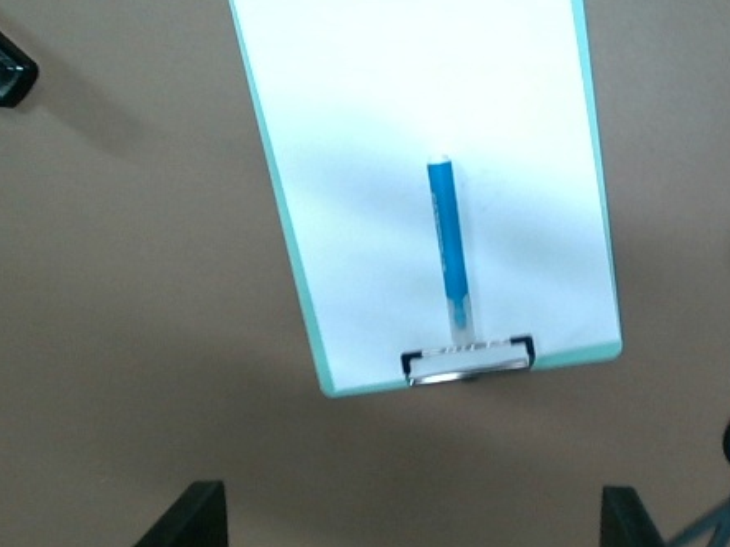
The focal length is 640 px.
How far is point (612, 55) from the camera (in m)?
0.408
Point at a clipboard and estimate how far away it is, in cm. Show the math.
Position in the image: (425, 137)
Opposite edges: (269, 171), (596, 120)
Apparent span = sqrt((596 - 269)^2 + (171 - 120)^2) = 331 px
True span: about 22.2 cm
Distance from the camera = focal length * true span / apparent span = 640 * 22.2 / 331 = 42.9 cm
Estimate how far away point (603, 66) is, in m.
0.410
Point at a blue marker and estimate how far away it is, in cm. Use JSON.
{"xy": [450, 231], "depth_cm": 42.8}
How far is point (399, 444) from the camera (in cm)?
48.4
